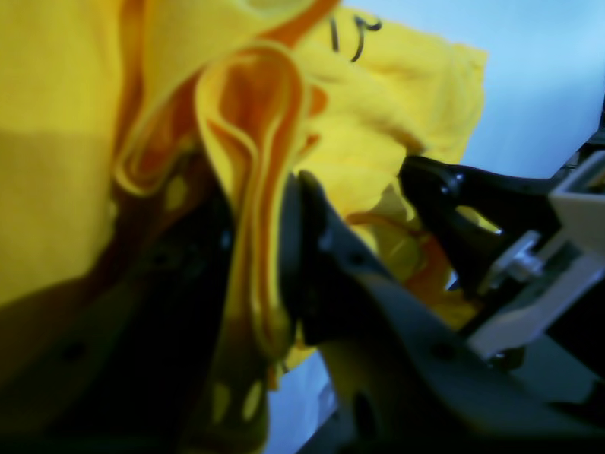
### If you measured straight from the spot at pixel <232, 111> to the spot at pixel <158, 271> with a ruler, what would you get? [centimeters]
4.9 cm

### How far are the spot at pixel <80, 355> and the spot at pixel <177, 66> from each other? [centimeters]
7.4 cm

### Between the spot at pixel <80, 355> and the spot at pixel <232, 111>, which is at greater depth?
the spot at pixel <232, 111>

### How far back from the lens is the spot at pixel <158, 271>? [centimeters]
7.9 cm

### So how far away from us is the spot at pixel <177, 66> in this picture? [centimeters]
10.2 cm

### Please estimate how far the spot at pixel <527, 256> lies from the spot at pixel <425, 159>. [centimeters]
7.8 cm

### Between the spot at pixel <527, 256> and the spot at pixel <158, 8>, which is nearer the lens?
the spot at pixel <158, 8>

